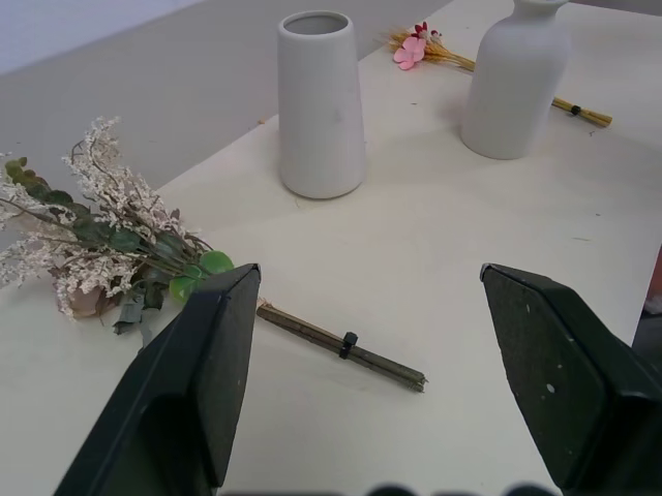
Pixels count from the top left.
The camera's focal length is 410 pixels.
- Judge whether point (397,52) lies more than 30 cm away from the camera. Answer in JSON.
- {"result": true}
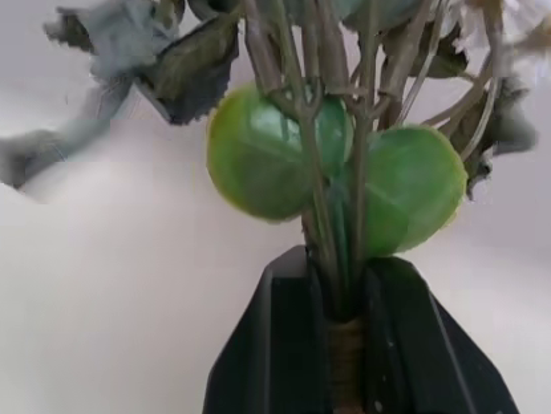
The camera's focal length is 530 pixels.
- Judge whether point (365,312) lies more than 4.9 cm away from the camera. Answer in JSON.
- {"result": true}
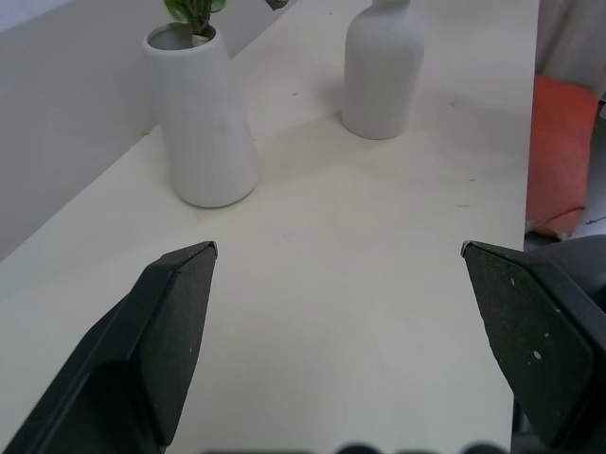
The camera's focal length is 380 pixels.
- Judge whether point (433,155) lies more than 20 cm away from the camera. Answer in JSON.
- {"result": true}
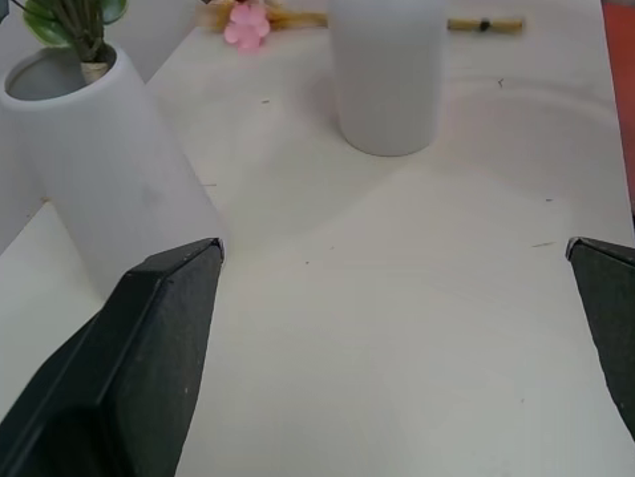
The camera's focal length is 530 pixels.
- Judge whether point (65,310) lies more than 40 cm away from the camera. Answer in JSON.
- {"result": false}
